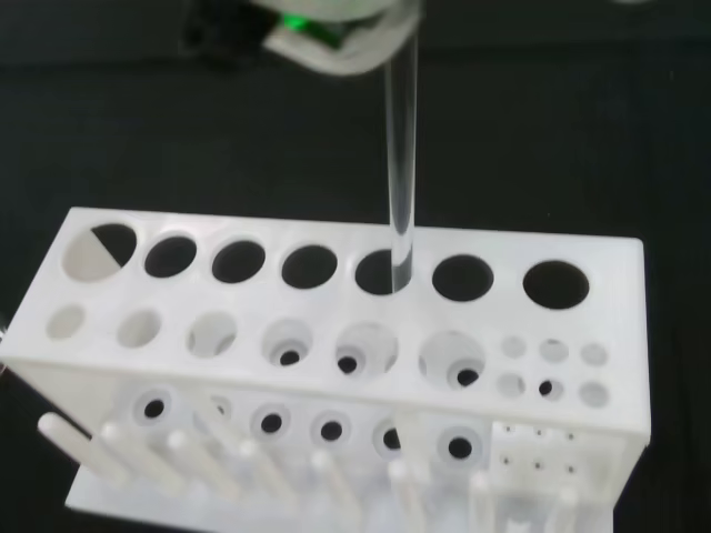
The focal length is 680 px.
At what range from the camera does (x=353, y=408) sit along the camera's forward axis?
11.94 inches

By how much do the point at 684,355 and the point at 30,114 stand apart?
0.43m

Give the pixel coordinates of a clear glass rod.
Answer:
(400, 167)

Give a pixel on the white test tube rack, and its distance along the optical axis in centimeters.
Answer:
(333, 366), 22.6 centimeters

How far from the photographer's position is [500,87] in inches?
16.42

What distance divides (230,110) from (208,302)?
22.7 centimetres

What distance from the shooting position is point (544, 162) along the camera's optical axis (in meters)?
0.38

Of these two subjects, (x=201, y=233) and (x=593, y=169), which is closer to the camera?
(x=201, y=233)

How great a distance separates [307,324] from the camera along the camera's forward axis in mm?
237

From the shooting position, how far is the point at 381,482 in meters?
0.28

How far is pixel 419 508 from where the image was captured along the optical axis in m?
0.25

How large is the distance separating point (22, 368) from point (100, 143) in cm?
22.5

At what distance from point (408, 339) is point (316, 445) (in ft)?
0.32

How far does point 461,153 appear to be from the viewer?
0.39 m

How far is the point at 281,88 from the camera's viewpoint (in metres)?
0.45

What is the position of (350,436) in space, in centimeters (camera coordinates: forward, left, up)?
(29.8, 0.4, -7.5)

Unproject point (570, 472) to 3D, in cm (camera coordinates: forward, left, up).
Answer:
(26.4, -8.2, -7.9)

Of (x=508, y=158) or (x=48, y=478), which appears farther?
(x=508, y=158)
